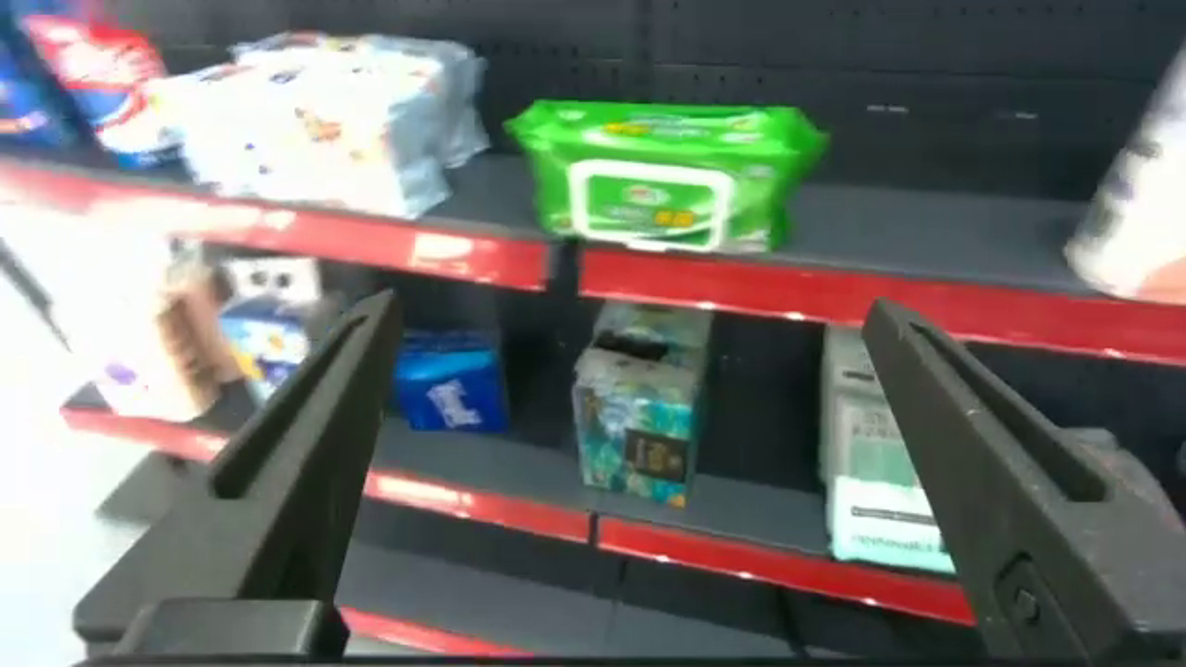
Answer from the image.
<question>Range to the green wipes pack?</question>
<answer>Somewhere near 43.2 cm.</answer>
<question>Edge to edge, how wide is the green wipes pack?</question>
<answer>I'd estimate 10.8 cm.</answer>
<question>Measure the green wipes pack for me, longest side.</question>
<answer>It comes to about 19.3 cm.</answer>
